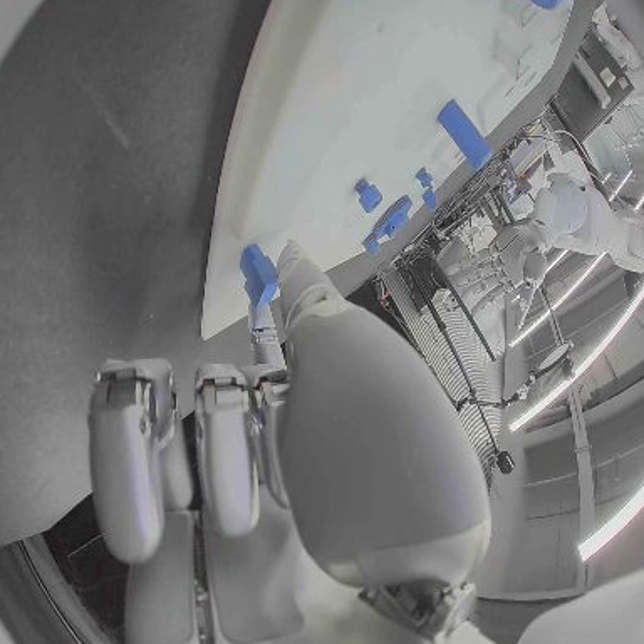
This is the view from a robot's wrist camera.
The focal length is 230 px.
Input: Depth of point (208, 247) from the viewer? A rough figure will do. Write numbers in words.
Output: eleven centimetres
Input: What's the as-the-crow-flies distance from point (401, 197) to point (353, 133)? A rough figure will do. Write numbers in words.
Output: twenty centimetres
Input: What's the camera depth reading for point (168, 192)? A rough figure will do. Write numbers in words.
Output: seven centimetres
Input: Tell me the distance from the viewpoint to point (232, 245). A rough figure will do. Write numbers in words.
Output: eleven centimetres
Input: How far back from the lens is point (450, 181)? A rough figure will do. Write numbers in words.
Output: forty centimetres
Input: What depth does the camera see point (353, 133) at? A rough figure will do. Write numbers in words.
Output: eight centimetres
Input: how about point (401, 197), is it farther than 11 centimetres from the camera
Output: yes
